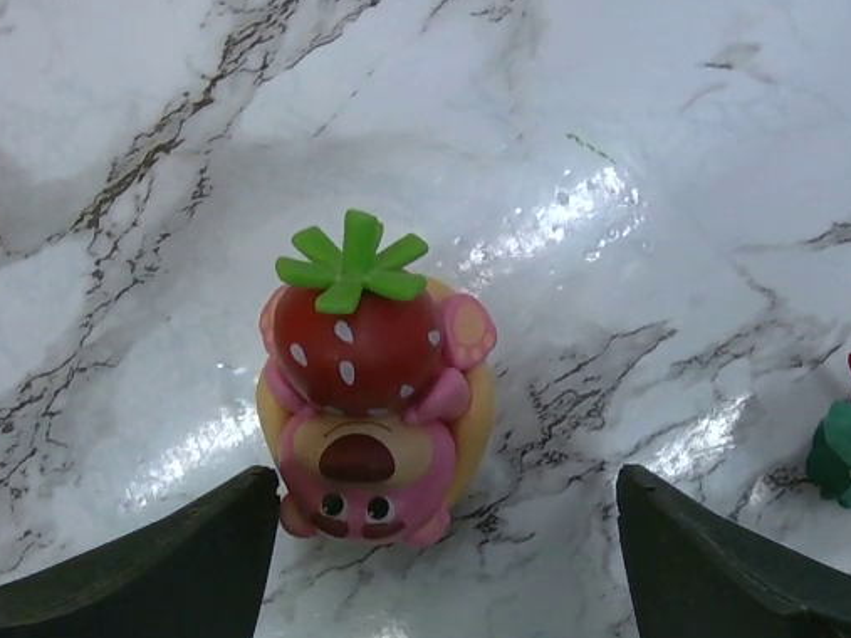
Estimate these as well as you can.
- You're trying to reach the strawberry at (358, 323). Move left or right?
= left
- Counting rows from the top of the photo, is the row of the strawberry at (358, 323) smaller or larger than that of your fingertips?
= smaller
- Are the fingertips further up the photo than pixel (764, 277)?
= no
